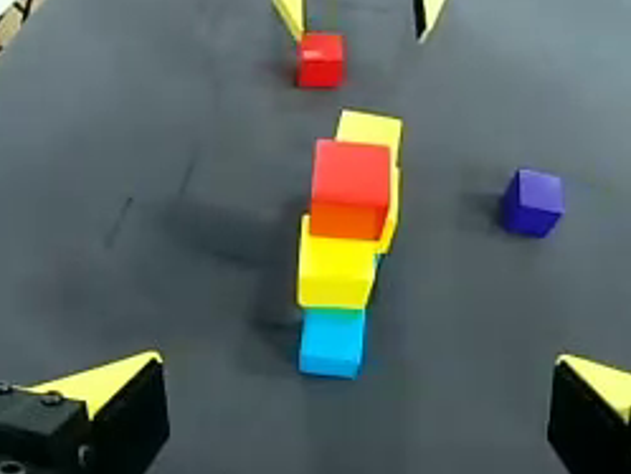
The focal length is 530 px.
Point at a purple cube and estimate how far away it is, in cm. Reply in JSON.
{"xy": [530, 206], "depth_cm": 32.3}
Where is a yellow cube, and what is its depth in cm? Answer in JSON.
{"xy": [335, 264], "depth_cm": 21.6}
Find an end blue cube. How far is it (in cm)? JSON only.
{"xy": [335, 333], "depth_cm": 25.7}
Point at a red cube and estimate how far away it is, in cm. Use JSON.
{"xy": [318, 49], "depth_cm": 38.7}
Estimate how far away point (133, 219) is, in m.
0.317
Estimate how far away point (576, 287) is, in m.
0.324
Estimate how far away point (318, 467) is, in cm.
24.2
